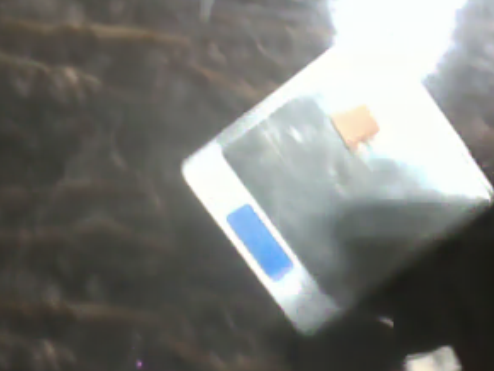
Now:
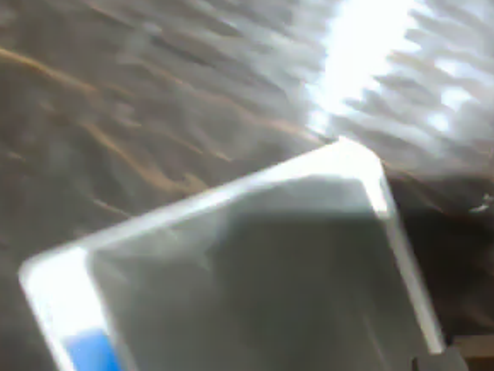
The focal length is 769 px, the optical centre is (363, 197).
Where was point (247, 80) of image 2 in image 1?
[286, 7]
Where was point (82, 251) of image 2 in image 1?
[216, 144]
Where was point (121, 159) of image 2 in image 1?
[220, 80]
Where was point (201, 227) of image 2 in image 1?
[284, 109]
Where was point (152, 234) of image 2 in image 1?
[258, 124]
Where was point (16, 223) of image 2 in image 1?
[165, 143]
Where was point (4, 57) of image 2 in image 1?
[127, 34]
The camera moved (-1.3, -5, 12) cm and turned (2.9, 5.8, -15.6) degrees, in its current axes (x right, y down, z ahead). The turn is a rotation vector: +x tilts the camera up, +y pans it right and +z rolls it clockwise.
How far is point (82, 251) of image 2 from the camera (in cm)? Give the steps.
Same point in image 1: (216, 144)
Lens distortion: small
Without the rotation = (216, 144) rotated by (-2.9, -5.8, 15.6) degrees = (150, 133)
Disparity in y = 133 − 251 = -118 px
Pixels from centre = 133 − 197 = -64 px
Depth = (focal length × move down − pixels from centre × move ahead) / disparity = (769 × (-5) − (-64) × 12) / (-118) = (-3845 − (-768)) / (-118) = -3077 / (-118) = 26.1 cm
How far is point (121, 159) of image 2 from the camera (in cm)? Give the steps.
Same point in image 1: (220, 80)
Lens distortion: small
Without the rotation = (220, 80) rotated by (-2.9, -5.8, 15.6) degrees = (172, 72)
Disparity in y = 72 − 159 = -87 px
Pixels from centre = 72 − 197 = -125 px
Depth = (focal length × move down − pixels from centre × move ahead) / disparity = (769 × (-5) − (-125) × 12) / (-87) = (-3845 − (-1500)) / (-87) = -2345 / (-87) = 27.0 cm
